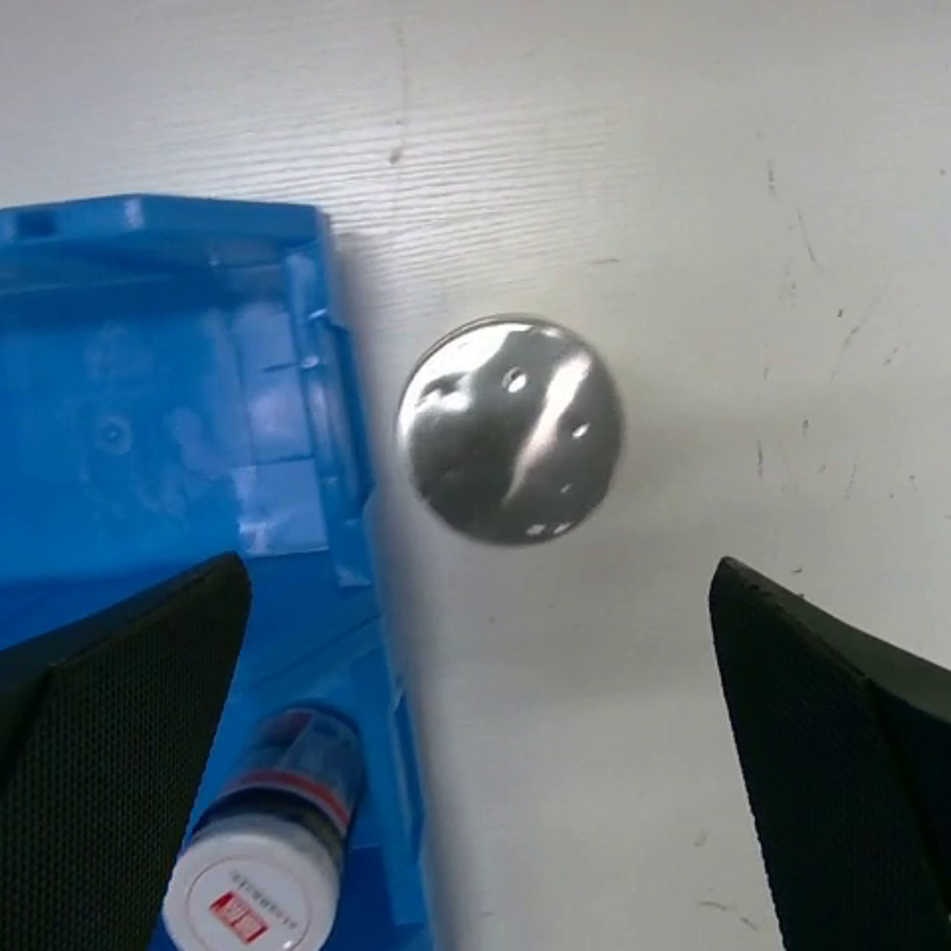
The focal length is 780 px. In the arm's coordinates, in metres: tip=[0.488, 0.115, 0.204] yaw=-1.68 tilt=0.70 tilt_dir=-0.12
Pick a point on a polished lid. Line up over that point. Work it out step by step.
Polished lid: pixel (510, 426)
Going straight down, the gripper lands at: (494, 440)
Gap right in the picture ≈ 0.006 m
Gap up in the picture ≈ 0.006 m
Picture right, in the arm's axes = (cos(yaw), sin(yaw)) = (cos(-1.68), sin(-1.68)) = (-0.109, -0.994)
Picture up, in the arm's axes = (-sin(yaw), cos(yaw)) = (0.994, -0.109)
Move = gap right × picture right + gap up × picture up = 0.006 × (-0.109, -0.994) + 0.006 × (0.994, -0.109) = (0.005, -0.007) m
Goal = tip + move = (0.488, 0.115) + (0.005, -0.007) = (0.493, 0.108) m
Distance to move = √(0.005² + (-0.007)²) = 0.009 m
Lined up before the move (within 0.02 m)? 0.009 < 0.02, so yes
